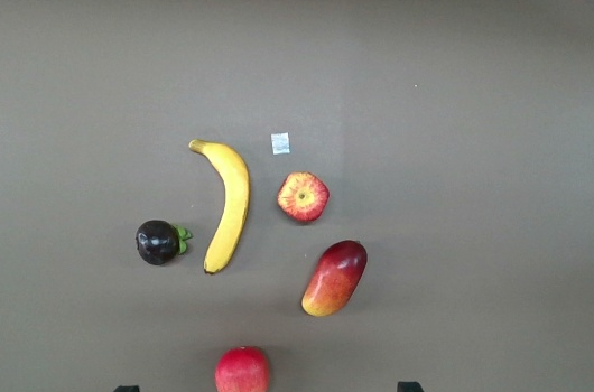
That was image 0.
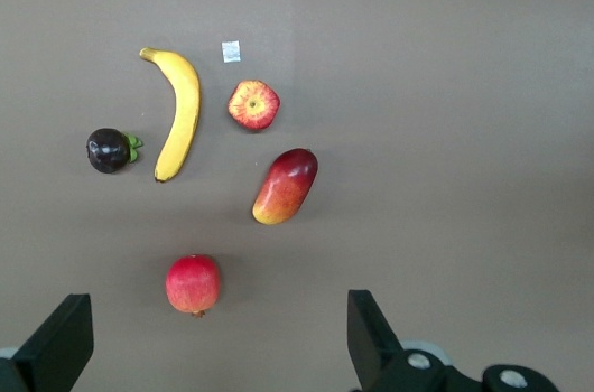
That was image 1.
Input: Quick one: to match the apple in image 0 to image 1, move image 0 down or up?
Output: Up.
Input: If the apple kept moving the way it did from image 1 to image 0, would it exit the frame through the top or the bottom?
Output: The bottom.
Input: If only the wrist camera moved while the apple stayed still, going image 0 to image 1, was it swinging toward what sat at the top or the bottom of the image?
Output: The bottom.
